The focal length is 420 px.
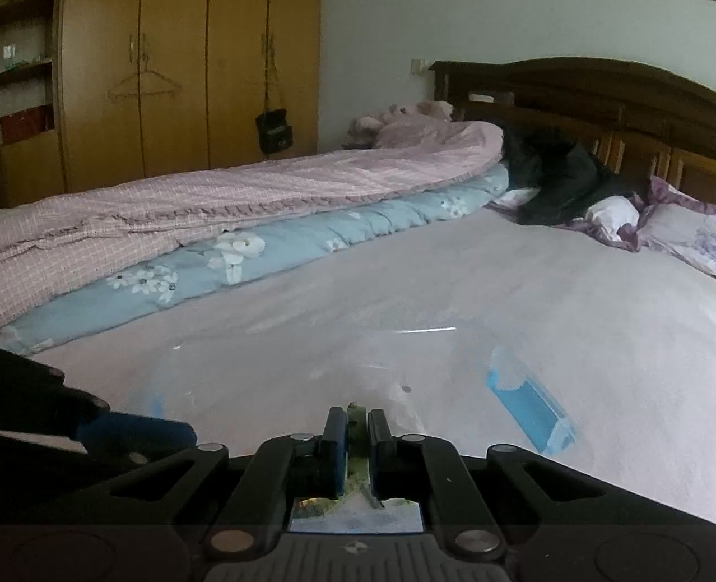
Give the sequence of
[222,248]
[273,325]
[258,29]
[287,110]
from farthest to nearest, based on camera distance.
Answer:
1. [287,110]
2. [258,29]
3. [222,248]
4. [273,325]

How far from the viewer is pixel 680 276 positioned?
0.93 meters

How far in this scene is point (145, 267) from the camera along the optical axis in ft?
2.08

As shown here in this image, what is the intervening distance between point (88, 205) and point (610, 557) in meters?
0.74

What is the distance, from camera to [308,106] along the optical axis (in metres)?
2.24

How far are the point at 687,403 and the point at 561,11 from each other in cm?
171.6

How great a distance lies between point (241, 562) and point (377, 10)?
2419mm

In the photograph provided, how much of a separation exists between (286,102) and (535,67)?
4.343ft

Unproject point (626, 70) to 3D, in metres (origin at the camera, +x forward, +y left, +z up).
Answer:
(1.260, -1.090, 0.927)

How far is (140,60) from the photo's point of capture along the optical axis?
152.4 centimetres

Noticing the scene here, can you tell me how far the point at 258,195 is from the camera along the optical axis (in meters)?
0.78

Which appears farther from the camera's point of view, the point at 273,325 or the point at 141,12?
the point at 141,12

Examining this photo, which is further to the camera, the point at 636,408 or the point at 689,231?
the point at 689,231

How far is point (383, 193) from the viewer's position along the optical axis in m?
1.02

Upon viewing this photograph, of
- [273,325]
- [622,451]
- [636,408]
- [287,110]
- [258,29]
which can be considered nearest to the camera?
[622,451]

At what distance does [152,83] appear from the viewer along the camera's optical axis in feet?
5.28

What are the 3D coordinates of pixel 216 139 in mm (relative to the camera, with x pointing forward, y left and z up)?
(1938, 716, 779)

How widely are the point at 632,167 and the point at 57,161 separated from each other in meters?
2.54

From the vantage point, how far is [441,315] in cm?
67.9

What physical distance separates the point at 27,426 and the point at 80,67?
195.4cm

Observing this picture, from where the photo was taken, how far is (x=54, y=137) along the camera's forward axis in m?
1.49

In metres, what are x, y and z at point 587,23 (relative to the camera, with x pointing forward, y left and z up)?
(1.316, -0.981, 1.176)

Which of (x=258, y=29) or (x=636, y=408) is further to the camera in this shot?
(x=258, y=29)
